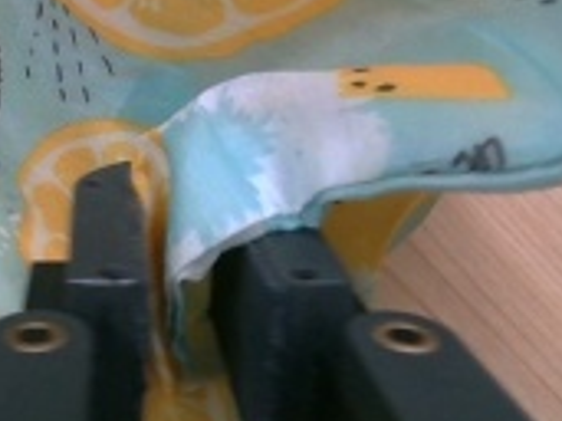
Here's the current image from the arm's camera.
the surface at column 195, row 399 range from camera (centimeters): 10
the surface at column 366, row 133 range from camera (centimeters): 9
the surface at column 208, row 416 range from camera (centimeters): 10
